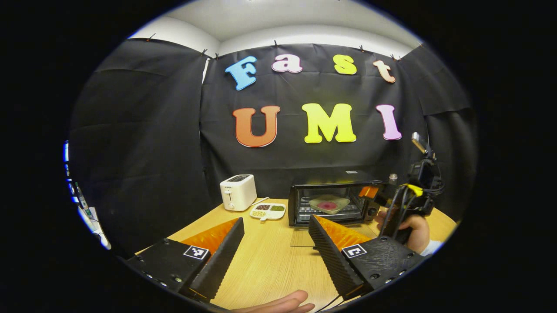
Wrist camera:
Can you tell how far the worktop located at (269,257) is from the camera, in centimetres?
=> The depth is 30.1 centimetres.
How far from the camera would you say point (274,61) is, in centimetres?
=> The depth is 79.0 centimetres.
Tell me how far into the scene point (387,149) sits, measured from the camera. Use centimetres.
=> Its depth is about 69.2 centimetres.
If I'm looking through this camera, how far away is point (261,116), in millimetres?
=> About 835 millimetres from the camera.
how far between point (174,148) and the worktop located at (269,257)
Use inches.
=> The distance is about 30.4 inches.
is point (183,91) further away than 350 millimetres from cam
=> Yes
